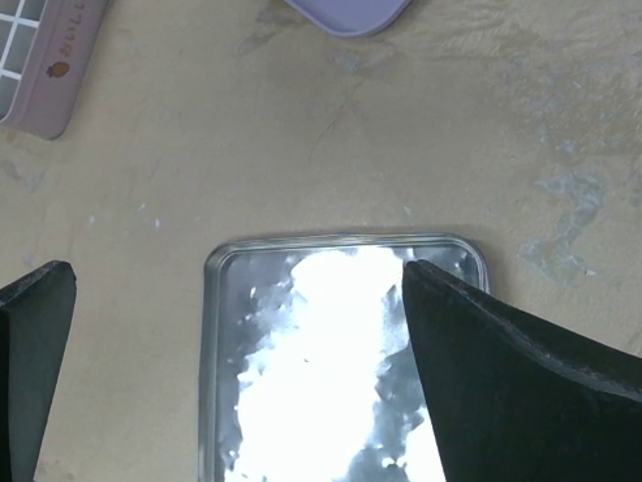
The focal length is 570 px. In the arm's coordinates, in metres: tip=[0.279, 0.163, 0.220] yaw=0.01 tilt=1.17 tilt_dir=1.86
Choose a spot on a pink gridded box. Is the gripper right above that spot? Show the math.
Pink gridded box: pixel (12, 22)
Where the gripper would land: (438, 299)
Offset right in the picture ~ -0.326 m
Offset up in the picture ~ 0.240 m
Picture right, in the arm's axes = (cos(yaw), sin(yaw)) = (cos(0.01), sin(0.01)) = (1.000, 0.010)
Picture up, in the arm's axes = (-sin(yaw), cos(yaw)) = (-0.010, 1.000)
Move = offset right * picture right + offset up * picture up = -0.326 * (1.000, 0.010) + 0.240 * (-0.010, 1.000) = (-0.328, 0.237) m
New position = tip + move = (0.279, 0.163) + (-0.328, 0.237) = (-0.049, 0.400) m
Distance to move = sqrt((-0.328)**2 + 0.237**2) = 0.405 m
Lined up (within 0.02 m)? 0.405 >= 0.02, so no
